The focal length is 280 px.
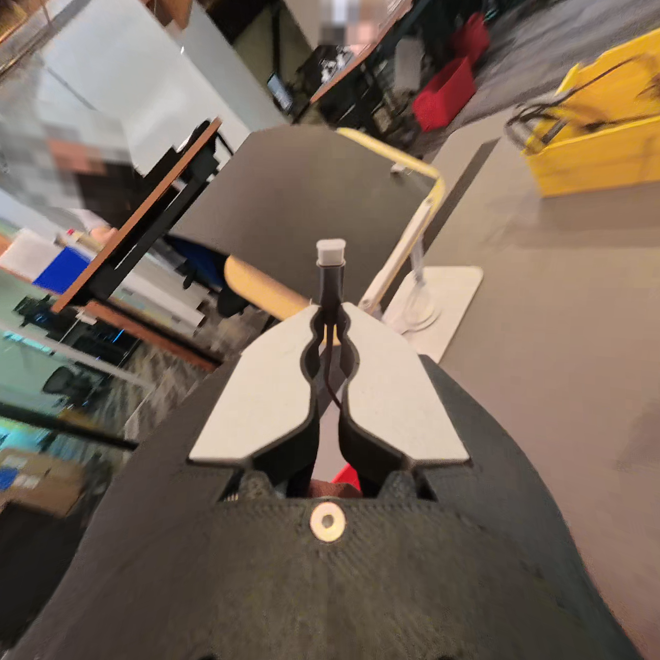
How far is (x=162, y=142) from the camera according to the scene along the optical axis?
3.668 metres

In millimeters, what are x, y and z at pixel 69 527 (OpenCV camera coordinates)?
(-676, 513, 720)

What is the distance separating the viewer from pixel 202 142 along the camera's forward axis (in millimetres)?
1377

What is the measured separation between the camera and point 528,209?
0.516m

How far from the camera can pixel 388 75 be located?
12.380 feet

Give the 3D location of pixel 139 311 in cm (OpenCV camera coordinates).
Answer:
(-158.6, -15.0, 230.0)

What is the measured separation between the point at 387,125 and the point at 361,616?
168.61 inches

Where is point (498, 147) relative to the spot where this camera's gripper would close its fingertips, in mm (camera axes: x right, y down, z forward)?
(406, -429, 527)

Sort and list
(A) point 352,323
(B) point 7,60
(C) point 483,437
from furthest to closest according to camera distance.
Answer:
(B) point 7,60, (A) point 352,323, (C) point 483,437

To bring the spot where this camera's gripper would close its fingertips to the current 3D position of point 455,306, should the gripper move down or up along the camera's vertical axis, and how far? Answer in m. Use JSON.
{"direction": "up", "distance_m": 0.032}

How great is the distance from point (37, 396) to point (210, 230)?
6.041 meters

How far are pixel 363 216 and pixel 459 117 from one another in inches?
107.58

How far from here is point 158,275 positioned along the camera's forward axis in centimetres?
374.0

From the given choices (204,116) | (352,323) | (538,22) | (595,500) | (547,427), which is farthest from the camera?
(204,116)

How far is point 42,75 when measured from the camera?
2.999m

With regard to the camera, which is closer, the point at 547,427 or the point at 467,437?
the point at 467,437

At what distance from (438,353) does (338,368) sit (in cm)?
22.5

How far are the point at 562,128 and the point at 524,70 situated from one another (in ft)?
8.233

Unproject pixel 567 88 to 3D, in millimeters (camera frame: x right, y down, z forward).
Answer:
(415, -421, 484)

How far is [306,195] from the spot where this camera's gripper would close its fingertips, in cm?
37.9

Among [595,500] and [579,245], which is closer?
[595,500]

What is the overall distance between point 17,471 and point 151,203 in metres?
2.979

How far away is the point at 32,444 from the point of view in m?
4.359

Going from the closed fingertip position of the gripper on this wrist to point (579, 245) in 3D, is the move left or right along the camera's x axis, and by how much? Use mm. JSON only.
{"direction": "right", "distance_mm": 377}

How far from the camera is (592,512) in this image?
0.896ft

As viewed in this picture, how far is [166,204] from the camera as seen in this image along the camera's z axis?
1.495m
